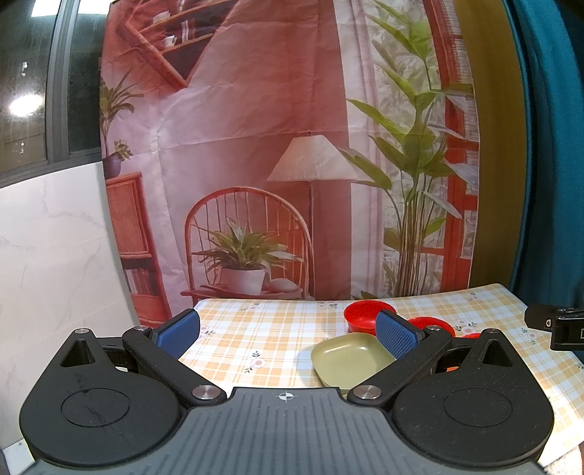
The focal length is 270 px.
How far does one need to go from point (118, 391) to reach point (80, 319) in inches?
44.63

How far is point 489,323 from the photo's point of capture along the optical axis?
0.477m

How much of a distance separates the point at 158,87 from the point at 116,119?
194 mm

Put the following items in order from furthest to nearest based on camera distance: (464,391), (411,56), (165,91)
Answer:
(165,91), (411,56), (464,391)

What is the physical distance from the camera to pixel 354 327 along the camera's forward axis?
502 millimetres

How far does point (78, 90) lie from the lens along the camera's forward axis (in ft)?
2.520

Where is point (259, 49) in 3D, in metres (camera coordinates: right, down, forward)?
(-0.067, -0.506, 0.574)

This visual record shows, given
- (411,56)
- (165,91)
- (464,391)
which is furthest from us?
(165,91)

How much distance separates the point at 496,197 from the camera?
59.5cm

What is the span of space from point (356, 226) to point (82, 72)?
4.219ft

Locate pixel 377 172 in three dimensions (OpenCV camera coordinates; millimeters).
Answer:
(230, -182, 641)

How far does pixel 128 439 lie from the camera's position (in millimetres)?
37

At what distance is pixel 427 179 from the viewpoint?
617mm

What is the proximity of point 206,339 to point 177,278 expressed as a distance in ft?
1.159

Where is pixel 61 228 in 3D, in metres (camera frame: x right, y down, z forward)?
(-0.829, -0.063, 0.755)

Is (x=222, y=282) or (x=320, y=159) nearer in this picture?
(x=320, y=159)

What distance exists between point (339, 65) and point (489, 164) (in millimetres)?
476

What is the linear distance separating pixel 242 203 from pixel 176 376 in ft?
2.248

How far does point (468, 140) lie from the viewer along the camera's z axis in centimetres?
55.2

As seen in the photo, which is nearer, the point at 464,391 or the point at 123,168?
the point at 464,391

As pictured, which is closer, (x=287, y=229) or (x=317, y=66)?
(x=317, y=66)

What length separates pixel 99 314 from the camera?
0.909 meters

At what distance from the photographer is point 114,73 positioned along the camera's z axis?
643 mm
